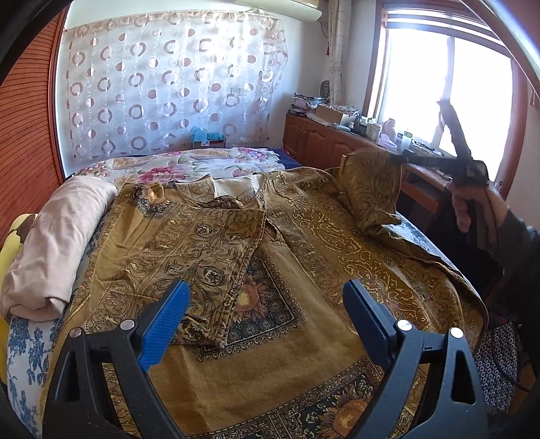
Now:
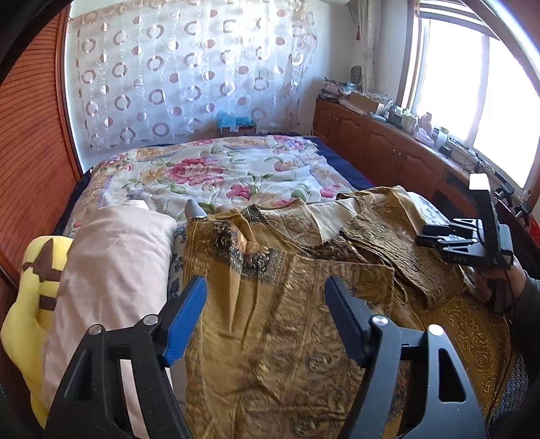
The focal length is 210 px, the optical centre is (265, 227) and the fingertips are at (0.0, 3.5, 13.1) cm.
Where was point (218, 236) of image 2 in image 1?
[135, 190]
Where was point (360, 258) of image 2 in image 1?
[240, 207]
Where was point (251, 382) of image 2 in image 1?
[122, 273]
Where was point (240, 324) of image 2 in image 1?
[131, 240]
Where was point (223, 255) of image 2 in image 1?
[134, 201]
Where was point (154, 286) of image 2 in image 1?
[87, 214]
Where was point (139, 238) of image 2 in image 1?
[87, 190]
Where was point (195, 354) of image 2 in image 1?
[97, 253]
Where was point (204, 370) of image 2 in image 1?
[97, 263]
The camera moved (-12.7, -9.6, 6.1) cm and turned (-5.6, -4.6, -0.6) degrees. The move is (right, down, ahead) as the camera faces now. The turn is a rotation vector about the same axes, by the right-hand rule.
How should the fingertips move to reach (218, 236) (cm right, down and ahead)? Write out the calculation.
Match in image 1: (135, 190)
Lens distortion: too large to triangulate
Depth by eye ≈ 22.9 cm
Right of the camera = (x − centre x) × depth ÷ focal length = (218 − 265) × 22.9 ÷ 210 = -5.1 cm
Down from the camera = (y − centre y) × depth ÷ focal length = (236 − 227) × 22.9 ÷ 210 = 1.0 cm
Offset = (right, down, depth) − fingertips = (-5.1, 1.0, 22.9) − (0.0, 3.5, 13.1) = (-5.1, -2.5, 9.8) cm
Between the fingers? no
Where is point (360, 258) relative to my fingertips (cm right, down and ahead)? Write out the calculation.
Match in image 1: (240, 207)
Lens distortion: too large to triangulate
Depth by eye ≈ 23.1 cm
Right of the camera ≈ 11.4 cm
Down from the camera ≈ 3.7 cm
Offset = (right, down, depth) − fingertips = (11.4, 3.7, 23.1) − (0.0, 3.5, 13.1) = (11.4, 0.2, 10.0) cm
Between the fingers? no
